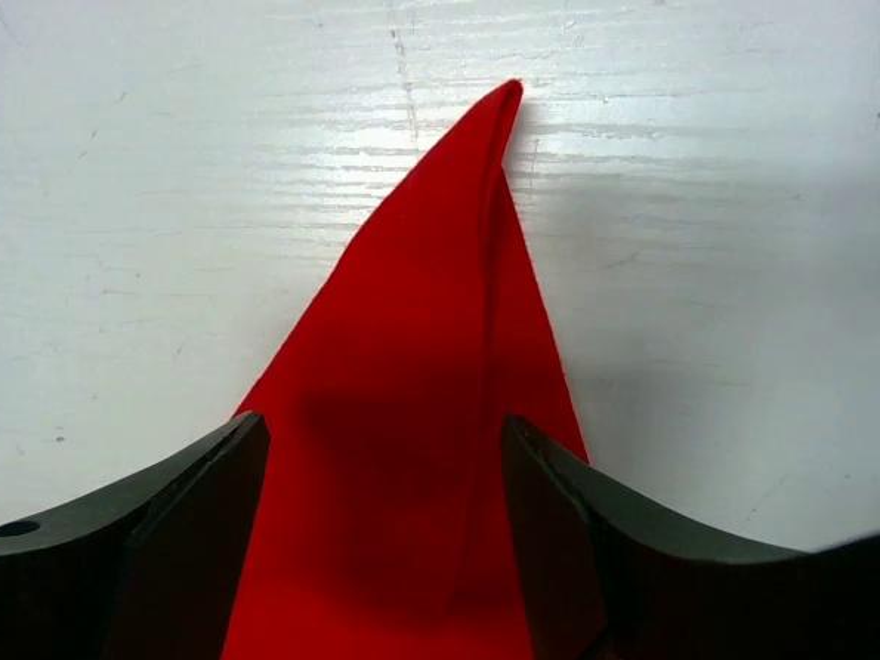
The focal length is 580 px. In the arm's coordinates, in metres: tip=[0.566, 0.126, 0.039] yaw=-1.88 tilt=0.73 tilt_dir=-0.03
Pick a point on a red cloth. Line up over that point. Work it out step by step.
Red cloth: pixel (379, 600)
Spot straight below the gripper: (396, 414)
Gap right in the image: about -0.006 m
Gap up in the image: about -0.062 m
Image right, in the arm's axes = (cos(yaw), sin(yaw)) = (cos(-1.88), sin(-1.88)) = (-0.304, -0.953)
Image up, in the arm's axes = (-sin(yaw), cos(yaw)) = (0.953, -0.304)
Move = gap right * image right + gap up * image up = -0.006 * (-0.304, -0.953) + (-0.062) * (0.953, -0.304) = (-0.057, 0.025) m
Target = tip + move = (0.566, 0.126) + (-0.057, 0.025) = (0.509, 0.151) m
Length of the move = sqrt((-0.057)^2 + 0.025^2) = 0.062 m
Lined up to begin with (within 0.02 m)? 0.062 >= 0.02, so no
